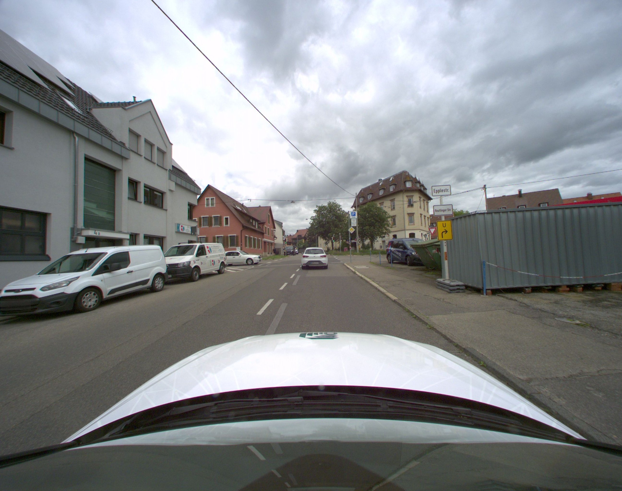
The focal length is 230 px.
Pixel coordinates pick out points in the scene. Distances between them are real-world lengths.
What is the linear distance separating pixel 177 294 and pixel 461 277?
30.4ft

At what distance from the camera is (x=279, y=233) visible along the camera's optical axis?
60085 millimetres

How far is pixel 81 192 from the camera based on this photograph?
10.1 metres

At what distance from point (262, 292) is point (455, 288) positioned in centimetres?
588

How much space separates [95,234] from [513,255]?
15577 millimetres

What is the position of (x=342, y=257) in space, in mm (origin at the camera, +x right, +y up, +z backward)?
(3421, -1618, -29560)

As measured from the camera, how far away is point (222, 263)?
1498 cm

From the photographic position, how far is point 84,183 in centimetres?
1035

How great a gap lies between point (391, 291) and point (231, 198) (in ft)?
121

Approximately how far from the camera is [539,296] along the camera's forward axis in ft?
18.5

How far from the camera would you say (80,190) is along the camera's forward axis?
1013cm

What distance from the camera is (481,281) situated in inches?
240

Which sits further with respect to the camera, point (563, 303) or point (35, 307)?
point (35, 307)

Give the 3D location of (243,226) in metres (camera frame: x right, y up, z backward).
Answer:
(-9.70, 2.30, -31.45)

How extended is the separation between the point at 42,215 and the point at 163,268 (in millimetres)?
4836

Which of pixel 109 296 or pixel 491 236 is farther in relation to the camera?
pixel 109 296

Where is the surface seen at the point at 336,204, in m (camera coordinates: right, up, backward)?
(4.44, 8.39, -49.70)

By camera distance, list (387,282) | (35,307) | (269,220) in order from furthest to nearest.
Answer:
1. (269,220)
2. (387,282)
3. (35,307)

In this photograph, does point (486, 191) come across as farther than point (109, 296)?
Yes

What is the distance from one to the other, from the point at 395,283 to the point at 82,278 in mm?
9435

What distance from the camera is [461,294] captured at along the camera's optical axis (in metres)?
6.29

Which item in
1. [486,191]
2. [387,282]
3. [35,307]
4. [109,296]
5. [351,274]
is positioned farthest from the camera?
[486,191]

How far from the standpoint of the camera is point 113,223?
1216 cm
